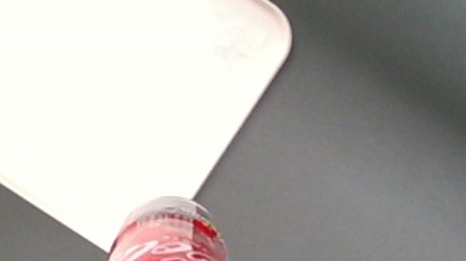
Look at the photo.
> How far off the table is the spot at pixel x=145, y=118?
Measured up from the table, the spot at pixel x=145, y=118 is at 0.0 centimetres.
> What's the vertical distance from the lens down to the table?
The camera is 55.9 centimetres above the table.
